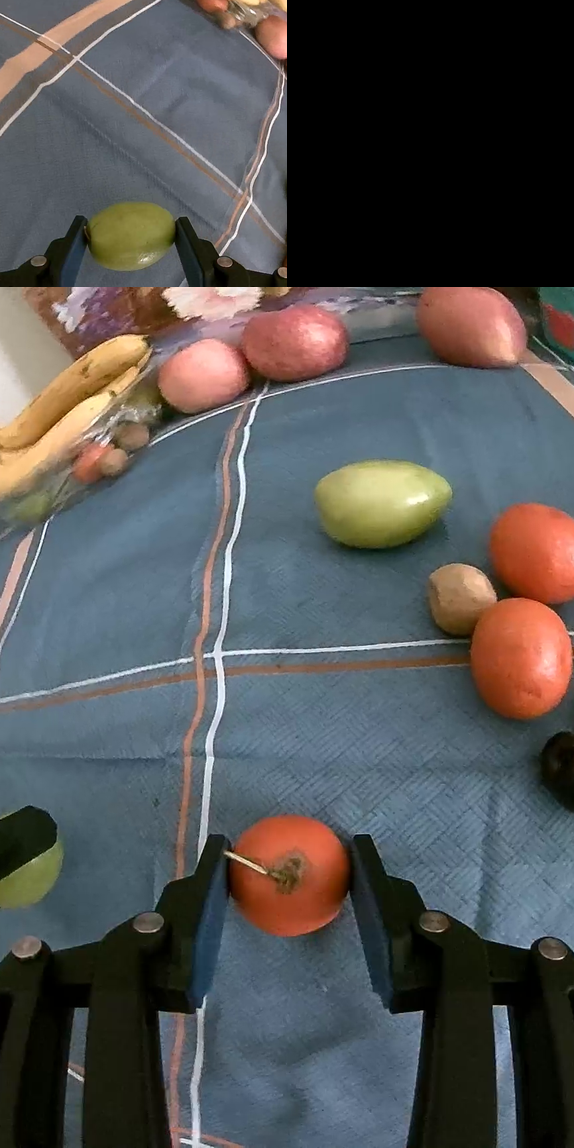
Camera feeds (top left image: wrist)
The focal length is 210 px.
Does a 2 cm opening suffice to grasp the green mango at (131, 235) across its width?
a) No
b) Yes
a
